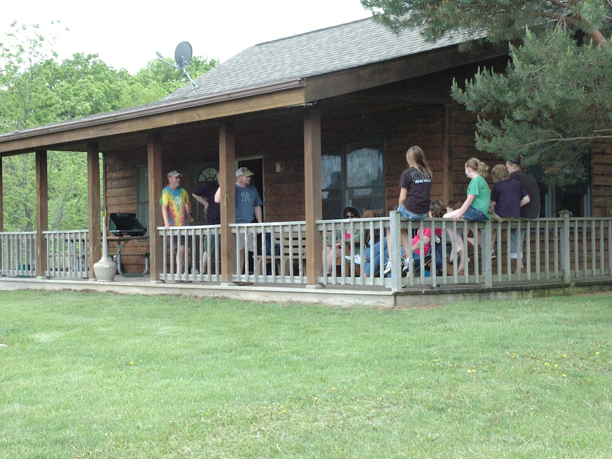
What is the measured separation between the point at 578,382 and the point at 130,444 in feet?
9.18

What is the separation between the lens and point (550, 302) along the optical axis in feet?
29.7

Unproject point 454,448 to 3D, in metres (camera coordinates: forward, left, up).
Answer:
(3.88, -0.72, -1.05)

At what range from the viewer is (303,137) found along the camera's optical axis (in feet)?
43.9

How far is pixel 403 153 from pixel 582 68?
4.22 meters

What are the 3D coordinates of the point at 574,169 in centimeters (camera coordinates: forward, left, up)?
(1067, -356, 79)

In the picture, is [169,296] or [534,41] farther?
[169,296]

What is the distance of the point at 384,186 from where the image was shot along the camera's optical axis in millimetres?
11937

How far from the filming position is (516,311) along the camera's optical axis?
8.21 m

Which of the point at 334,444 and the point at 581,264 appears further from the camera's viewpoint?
the point at 581,264

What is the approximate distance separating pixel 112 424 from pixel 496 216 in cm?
646

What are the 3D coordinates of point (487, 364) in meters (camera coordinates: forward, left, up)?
(5.63, -1.27, -0.95)

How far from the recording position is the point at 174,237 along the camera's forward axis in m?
12.6

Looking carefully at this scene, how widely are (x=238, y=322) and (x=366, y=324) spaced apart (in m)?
1.35

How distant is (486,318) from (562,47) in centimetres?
267

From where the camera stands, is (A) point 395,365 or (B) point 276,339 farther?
(B) point 276,339

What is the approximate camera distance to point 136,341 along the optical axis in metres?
7.12

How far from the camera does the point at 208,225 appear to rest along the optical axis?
11726 millimetres

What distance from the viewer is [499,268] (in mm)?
9638

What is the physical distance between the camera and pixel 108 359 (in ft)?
20.5

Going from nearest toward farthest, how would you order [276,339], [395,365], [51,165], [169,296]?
1. [395,365]
2. [276,339]
3. [169,296]
4. [51,165]

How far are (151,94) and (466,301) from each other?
37.2 m

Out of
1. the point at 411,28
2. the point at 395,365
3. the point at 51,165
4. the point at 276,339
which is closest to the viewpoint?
the point at 395,365
